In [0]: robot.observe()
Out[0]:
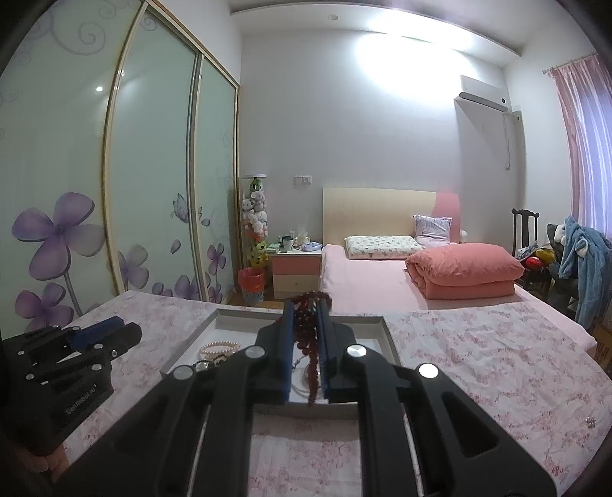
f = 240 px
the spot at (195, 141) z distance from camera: 1.45 m
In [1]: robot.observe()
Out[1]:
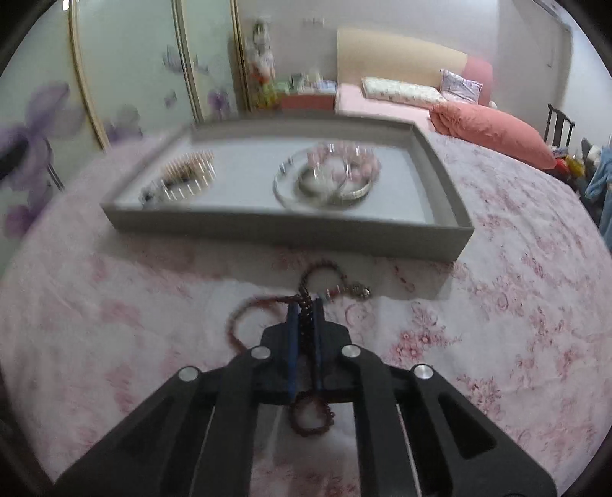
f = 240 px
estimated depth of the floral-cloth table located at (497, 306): 0.12 m
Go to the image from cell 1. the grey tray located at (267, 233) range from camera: 0.16 m
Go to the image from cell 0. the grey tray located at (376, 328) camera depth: 0.40 m
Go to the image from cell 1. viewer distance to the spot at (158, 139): 0.37 m
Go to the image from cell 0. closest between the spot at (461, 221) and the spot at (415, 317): the spot at (415, 317)
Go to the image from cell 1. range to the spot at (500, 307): 0.12 m
